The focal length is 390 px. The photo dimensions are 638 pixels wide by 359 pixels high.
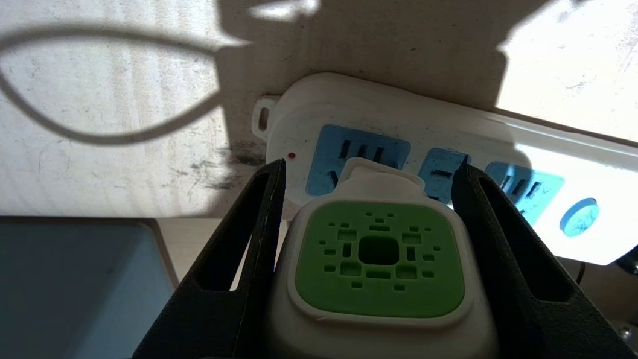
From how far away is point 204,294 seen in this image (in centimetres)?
7.8

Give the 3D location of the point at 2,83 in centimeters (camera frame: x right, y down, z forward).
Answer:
(-13.2, -4.0, 16.9)

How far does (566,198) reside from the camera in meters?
0.155

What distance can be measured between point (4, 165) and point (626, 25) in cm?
27.9

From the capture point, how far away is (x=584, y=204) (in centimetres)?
15.6

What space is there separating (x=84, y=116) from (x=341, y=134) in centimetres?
11.8

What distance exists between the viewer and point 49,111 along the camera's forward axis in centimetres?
17.7

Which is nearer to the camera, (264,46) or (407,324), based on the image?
(407,324)

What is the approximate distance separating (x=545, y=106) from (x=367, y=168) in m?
0.090

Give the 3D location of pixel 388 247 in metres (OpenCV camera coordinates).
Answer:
(0.016, 0.016, 0.090)

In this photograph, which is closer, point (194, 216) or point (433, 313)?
point (433, 313)

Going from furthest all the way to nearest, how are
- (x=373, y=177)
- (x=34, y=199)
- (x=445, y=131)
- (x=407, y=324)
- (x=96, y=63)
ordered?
(x=34, y=199), (x=96, y=63), (x=445, y=131), (x=373, y=177), (x=407, y=324)

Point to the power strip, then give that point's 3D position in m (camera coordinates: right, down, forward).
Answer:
(491, 147), at (0.065, -0.012, 0.144)

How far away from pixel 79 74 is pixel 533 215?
7.80 inches

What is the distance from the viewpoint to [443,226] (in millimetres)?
92

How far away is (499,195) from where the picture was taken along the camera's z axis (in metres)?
0.104

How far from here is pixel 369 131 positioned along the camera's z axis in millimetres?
142

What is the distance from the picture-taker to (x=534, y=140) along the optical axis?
148 mm
